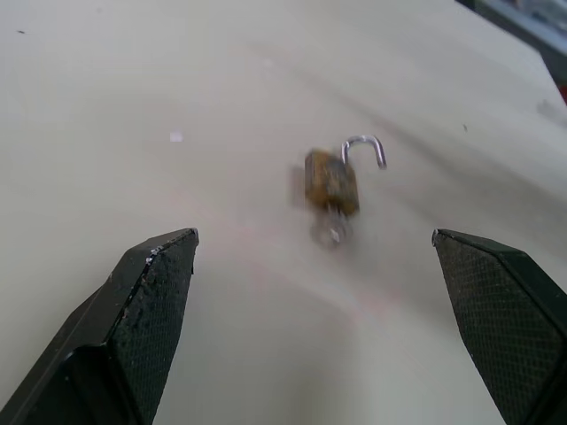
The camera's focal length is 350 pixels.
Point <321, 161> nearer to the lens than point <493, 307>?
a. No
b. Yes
a

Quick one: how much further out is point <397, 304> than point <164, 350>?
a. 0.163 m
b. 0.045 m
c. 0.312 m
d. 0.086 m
b

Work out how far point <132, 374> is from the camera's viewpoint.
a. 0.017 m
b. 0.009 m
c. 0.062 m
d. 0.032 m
c

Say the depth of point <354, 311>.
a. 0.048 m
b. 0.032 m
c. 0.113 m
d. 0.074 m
c

